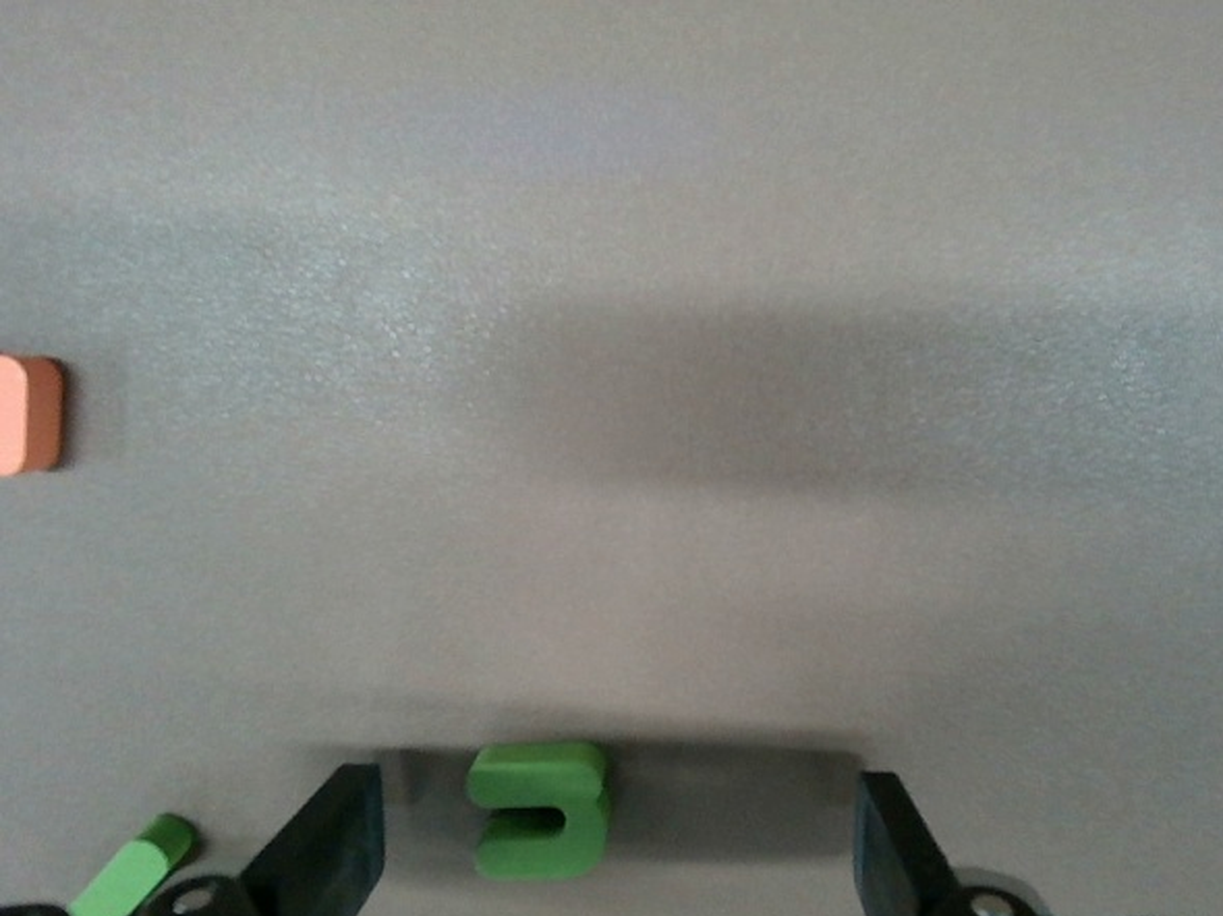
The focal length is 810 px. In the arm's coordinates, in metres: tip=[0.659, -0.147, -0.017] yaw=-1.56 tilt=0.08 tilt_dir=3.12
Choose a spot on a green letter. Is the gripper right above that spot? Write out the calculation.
Green letter: at (537, 805)
Going straight down, the gripper lands at: (619, 810)
Gap right in the picture: about -0.013 m
Gap up in the picture: about 0.013 m
Picture right, in the arm's axes = (cos(yaw), sin(yaw)) = (cos(-1.56), sin(-1.56)) = (0.011, -1.000)
Picture up, in the arm's axes = (-sin(yaw), cos(yaw)) = (1.000, 0.011)
Move = gap right * picture right + gap up * picture up = -0.013 * (0.011, -1.000) + 0.013 * (1.000, 0.011) = (0.013, 0.013) m
New position = tip + move = (0.659, -0.147) + (0.013, 0.013) = (0.672, -0.134) m
Length of the move = sqrt(0.013^2 + 0.013^2) = 0.018 m
Lined up (within 0.02 m)? 0.018 < 0.02, so yes
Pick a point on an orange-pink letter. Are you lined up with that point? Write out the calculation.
Orange-pink letter: at (32, 413)
Going straight down, the gripper lands at: (619, 810)
Gap right in the picture: about -0.094 m
Gap up in the picture: about 0.084 m
Picture right, in the arm's axes = (cos(yaw), sin(yaw)) = (cos(-1.56), sin(-1.56)) = (0.011, -1.000)
Picture up, in the arm's axes = (-sin(yaw), cos(yaw)) = (1.000, 0.011)
Move = gap right * picture right + gap up * picture up = -0.094 * (0.011, -1.000) + 0.084 * (1.000, 0.011) = (0.083, 0.095) m
New position = tip + move = (0.659, -0.147) + (0.083, 0.095) = (0.742, -0.052) m
Length of the move = sqrt(0.083^2 + 0.095^2) = 0.126 m
Lined up (within 0.02 m)? 0.126 >= 0.02, so no
